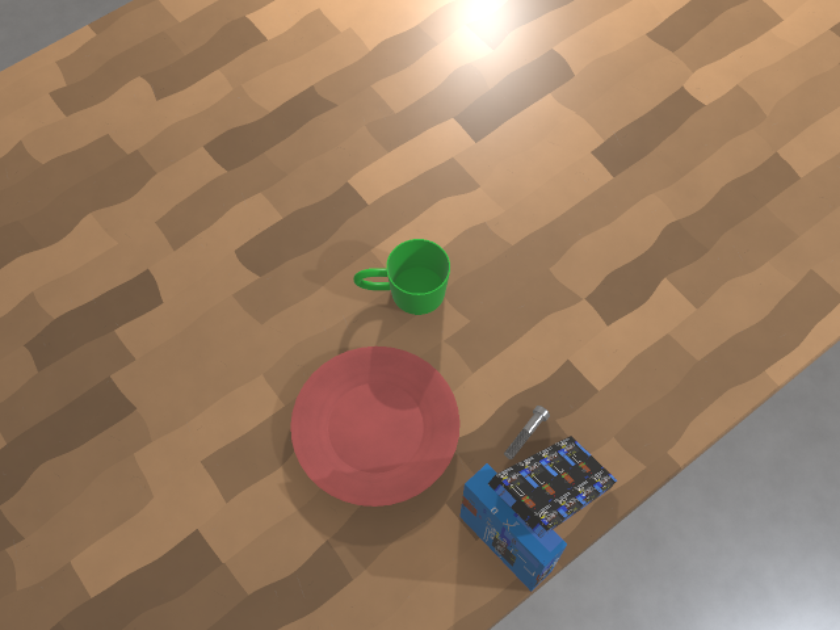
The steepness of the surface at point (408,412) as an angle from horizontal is 0 degrees.
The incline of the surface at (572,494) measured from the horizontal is 48 degrees.
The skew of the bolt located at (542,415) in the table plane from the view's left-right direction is 52 degrees.
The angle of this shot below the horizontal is 64 degrees.
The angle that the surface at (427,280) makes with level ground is 0 degrees.
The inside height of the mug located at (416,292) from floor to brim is 5.8cm.
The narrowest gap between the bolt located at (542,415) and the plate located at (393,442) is 5.2cm.
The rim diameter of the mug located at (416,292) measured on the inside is 7.0cm.
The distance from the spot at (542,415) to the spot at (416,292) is 21.5cm.
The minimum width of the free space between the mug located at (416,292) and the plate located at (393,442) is 5.3cm.
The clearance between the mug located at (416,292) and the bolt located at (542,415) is 16.8cm.
